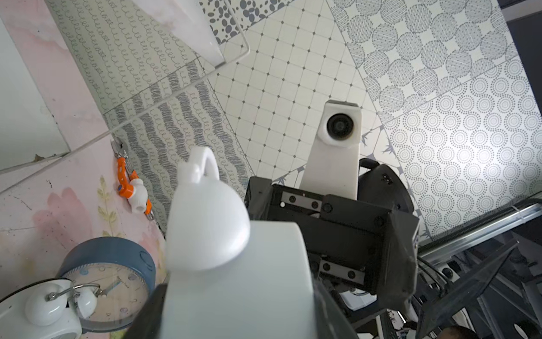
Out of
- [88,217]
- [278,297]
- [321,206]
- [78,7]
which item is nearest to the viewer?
[278,297]

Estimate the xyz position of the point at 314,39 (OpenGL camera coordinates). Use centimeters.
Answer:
(10.3, 30.1, -69.8)

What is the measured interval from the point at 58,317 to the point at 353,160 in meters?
0.310

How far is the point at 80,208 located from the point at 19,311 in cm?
23.7

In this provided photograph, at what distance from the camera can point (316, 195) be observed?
0.261 metres

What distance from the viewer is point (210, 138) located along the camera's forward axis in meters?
0.743

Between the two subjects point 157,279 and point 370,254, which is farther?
point 157,279

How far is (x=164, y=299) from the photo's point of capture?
92mm

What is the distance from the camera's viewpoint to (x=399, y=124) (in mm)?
755

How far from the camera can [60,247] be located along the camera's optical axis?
1.334ft

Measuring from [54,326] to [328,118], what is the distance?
313 mm

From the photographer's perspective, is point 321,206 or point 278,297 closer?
point 278,297

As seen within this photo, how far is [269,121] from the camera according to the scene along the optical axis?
73.7cm

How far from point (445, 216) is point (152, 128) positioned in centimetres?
79.4

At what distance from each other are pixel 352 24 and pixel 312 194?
57.7 cm

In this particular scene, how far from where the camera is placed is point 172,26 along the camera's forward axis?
0.361ft

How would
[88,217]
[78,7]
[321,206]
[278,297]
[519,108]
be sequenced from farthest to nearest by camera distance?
[519,108], [78,7], [88,217], [321,206], [278,297]

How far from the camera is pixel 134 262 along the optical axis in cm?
36.1

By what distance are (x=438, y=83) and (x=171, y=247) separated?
2.643ft

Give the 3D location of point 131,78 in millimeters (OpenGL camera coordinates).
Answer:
(-368, 225, -705)

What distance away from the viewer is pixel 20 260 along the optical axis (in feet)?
1.119

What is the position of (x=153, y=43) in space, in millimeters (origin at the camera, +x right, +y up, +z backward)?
(-305, 305, -688)

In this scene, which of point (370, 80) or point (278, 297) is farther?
point (370, 80)
